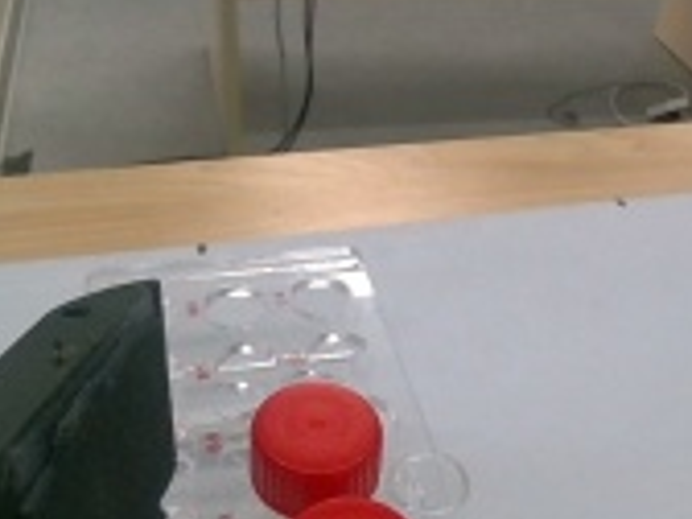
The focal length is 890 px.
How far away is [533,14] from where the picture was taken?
2345 millimetres

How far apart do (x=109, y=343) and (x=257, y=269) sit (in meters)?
0.175

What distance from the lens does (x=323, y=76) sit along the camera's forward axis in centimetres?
199.4

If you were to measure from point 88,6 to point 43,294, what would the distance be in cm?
210.7

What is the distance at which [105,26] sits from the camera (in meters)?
2.212

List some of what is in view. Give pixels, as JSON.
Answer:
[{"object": "clear rack", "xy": [356, 294]}]

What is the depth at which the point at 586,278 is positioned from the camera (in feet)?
1.238

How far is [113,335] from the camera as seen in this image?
8.7 cm

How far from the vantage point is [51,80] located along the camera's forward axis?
77.80 inches

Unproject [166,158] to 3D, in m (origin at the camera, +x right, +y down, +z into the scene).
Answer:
(-0.336, -0.188, 1.729)

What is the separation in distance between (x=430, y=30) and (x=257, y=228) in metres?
1.893

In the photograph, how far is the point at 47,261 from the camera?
0.374 m

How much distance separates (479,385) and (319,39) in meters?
1.900

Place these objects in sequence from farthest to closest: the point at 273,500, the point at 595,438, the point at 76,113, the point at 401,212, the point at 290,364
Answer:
the point at 76,113 > the point at 401,212 > the point at 595,438 > the point at 290,364 > the point at 273,500

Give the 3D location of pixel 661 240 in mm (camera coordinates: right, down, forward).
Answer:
(144, -8, 402)

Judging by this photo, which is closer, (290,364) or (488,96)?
(290,364)

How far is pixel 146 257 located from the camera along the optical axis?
1.237 ft

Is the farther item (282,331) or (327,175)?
(327,175)
